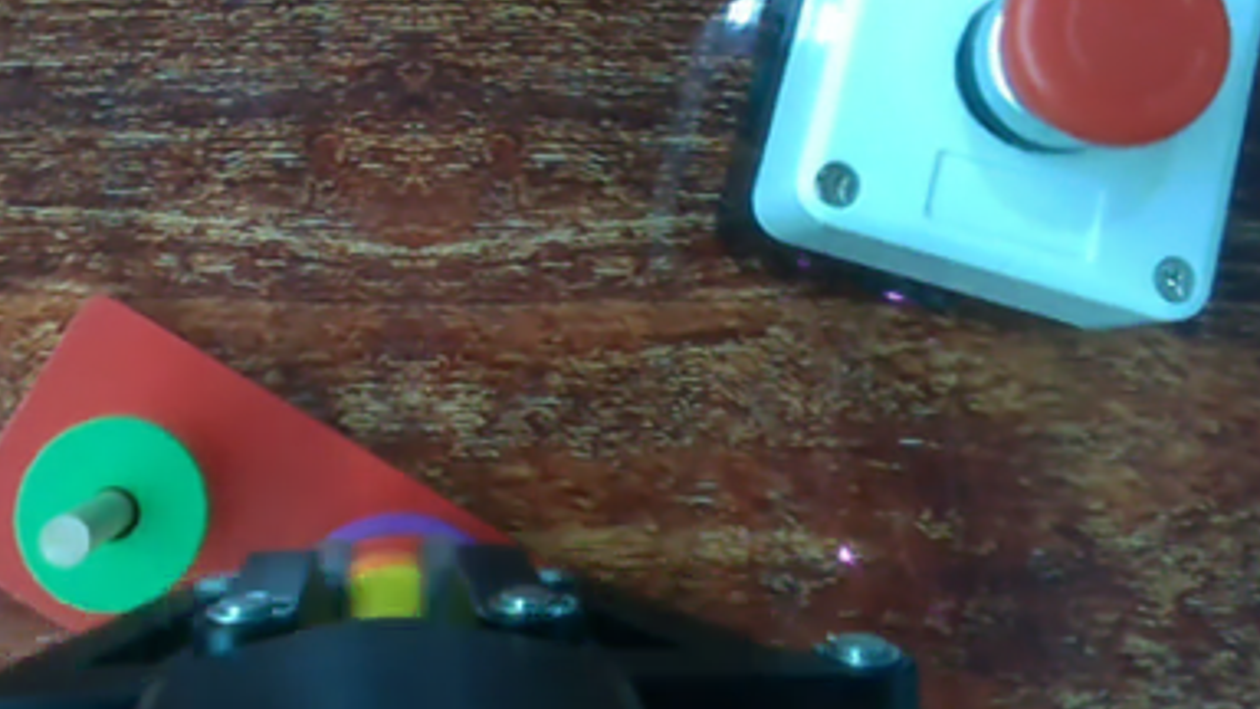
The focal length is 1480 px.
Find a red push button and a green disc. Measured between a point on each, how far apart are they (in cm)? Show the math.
Red push button: pixel (1113, 11), depth ≈ 22.1 cm
Green disc: pixel (116, 451), depth ≈ 25.3 cm
Gap across the image ≈ 17.1 cm
Depth gap = 25.3 - 22.1 = 3.2 cm
Total distance = √(gap across the image² + depth gap²) = √(17.1² + 3.2²) = 17.4 cm
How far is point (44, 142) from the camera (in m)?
0.313
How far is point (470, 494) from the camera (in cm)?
30.4
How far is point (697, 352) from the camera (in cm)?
30.9
